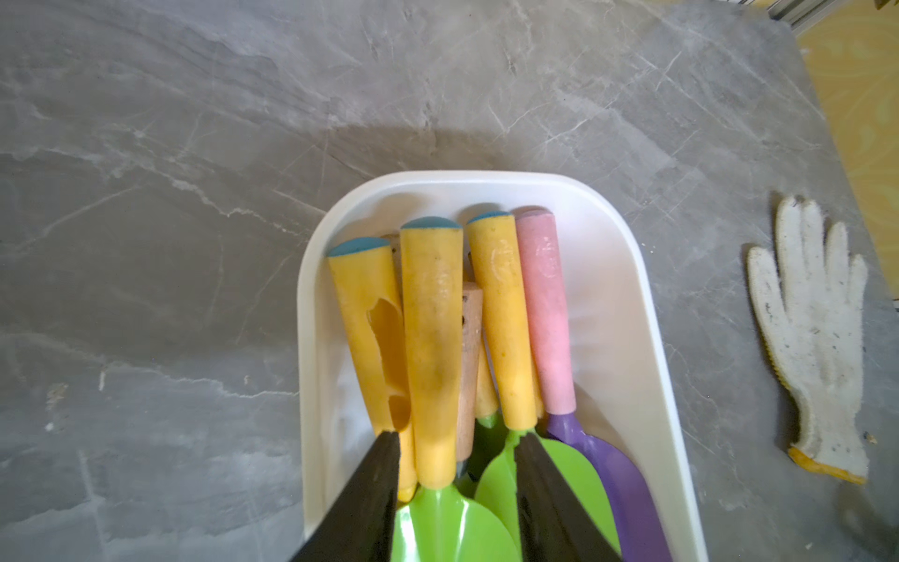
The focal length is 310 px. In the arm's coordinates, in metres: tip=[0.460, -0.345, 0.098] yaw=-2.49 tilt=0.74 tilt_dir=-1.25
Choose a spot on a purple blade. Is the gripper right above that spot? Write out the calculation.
Purple blade: at (641, 535)
Spot straight below the gripper: (426, 423)
Offset right in the picture: about 0.108 m
Offset up in the picture: about -0.055 m
Picture right, in the arm's axes = (cos(yaw), sin(yaw)) = (cos(-2.49), sin(-2.49)) = (-0.795, -0.606)
Picture up, in the arm's axes = (-sin(yaw), cos(yaw)) = (0.606, -0.795)
Move = offset right * picture right + offset up * picture up = 0.108 * (-0.795, -0.606) + (-0.055) * (0.606, -0.795) = (-0.119, -0.022) m
Goal = tip + move = (0.460, -0.345) + (-0.119, -0.022) = (0.341, -0.367) m
Distance to move = sqrt((-0.119)^2 + (-0.022)^2) = 0.121 m
Lined up (within 0.02 m)? 0.121 >= 0.02, so no
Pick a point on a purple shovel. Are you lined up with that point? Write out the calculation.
Purple shovel: at (629, 476)
Spot straight below the gripper: (426, 423)
Offset right in the picture: about 0.109 m
Offset up in the picture: about -0.032 m
Picture right, in the arm's axes = (cos(yaw), sin(yaw)) = (cos(-2.49), sin(-2.49)) = (-0.795, -0.606)
Picture up, in the arm's axes = (-sin(yaw), cos(yaw)) = (0.606, -0.795)
Move = offset right * picture right + offset up * picture up = 0.109 * (-0.795, -0.606) + (-0.032) * (0.606, -0.795) = (-0.106, -0.041) m
Goal = tip + move = (0.460, -0.345) + (-0.106, -0.041) = (0.354, -0.386) m
Distance to move = sqrt((-0.106)^2 + (-0.041)^2) = 0.114 m
Lined up (within 0.02 m)? 0.114 >= 0.02, so no
